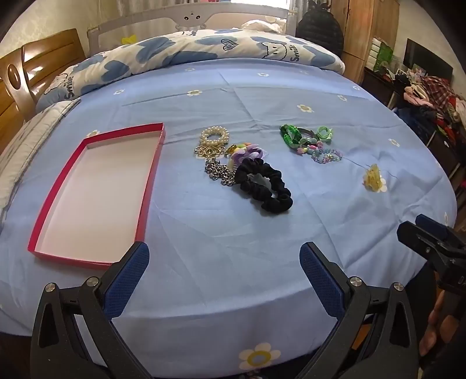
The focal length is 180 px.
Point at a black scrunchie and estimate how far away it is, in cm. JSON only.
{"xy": [282, 203], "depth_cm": 21.8}
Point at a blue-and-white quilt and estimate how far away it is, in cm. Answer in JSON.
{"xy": [178, 47], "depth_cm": 66.4}
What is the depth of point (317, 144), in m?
0.316
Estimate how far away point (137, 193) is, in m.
0.247
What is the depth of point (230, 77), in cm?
57.9
